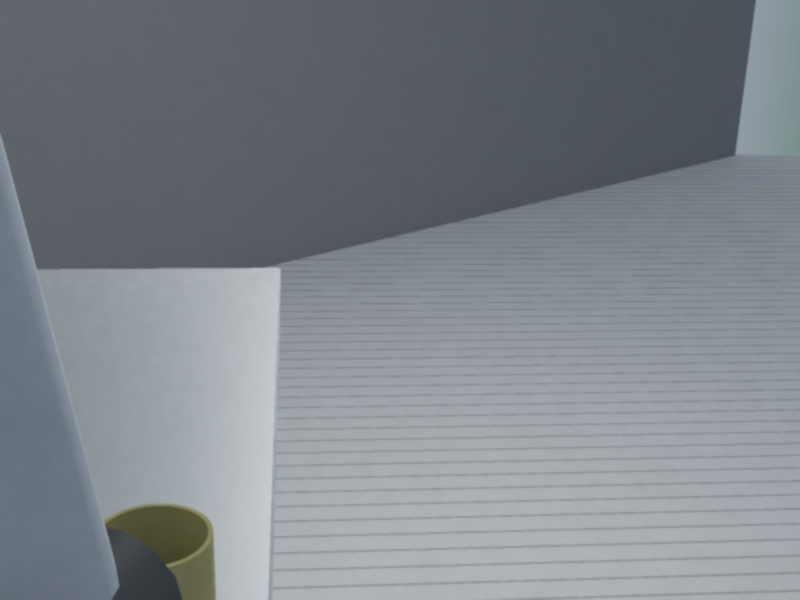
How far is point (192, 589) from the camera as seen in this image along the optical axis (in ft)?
2.28

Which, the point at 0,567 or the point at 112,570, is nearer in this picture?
the point at 0,567

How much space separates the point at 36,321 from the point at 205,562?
0.936 feet

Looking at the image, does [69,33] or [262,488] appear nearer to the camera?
[262,488]

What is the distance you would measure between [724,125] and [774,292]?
1.70 meters

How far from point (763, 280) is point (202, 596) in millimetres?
3331

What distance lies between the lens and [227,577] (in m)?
0.81

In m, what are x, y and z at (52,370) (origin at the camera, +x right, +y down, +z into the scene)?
(-0.139, 0.028, 0.467)

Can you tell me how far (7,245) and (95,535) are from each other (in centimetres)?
13.0

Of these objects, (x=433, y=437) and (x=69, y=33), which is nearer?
(x=433, y=437)

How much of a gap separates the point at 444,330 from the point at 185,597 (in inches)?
103.62

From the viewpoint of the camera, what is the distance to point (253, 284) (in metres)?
1.35

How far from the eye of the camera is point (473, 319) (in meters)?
3.39

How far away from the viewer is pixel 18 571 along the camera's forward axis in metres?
0.47

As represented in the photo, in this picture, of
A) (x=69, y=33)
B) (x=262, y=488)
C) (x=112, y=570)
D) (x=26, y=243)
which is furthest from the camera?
(x=69, y=33)

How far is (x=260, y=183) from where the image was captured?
3.65 m

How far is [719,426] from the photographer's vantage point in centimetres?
280.3

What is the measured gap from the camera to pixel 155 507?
29.16 inches

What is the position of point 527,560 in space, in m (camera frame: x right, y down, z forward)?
(0.247, 0.505, 2.257)

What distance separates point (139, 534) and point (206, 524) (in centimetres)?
5.2

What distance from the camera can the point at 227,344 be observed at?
1.19 m

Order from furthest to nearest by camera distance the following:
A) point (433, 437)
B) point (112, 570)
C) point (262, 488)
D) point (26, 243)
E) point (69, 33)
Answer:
point (69, 33) → point (433, 437) → point (262, 488) → point (112, 570) → point (26, 243)

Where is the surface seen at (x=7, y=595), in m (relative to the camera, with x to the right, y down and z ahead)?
(-0.160, 0.120, 0.474)
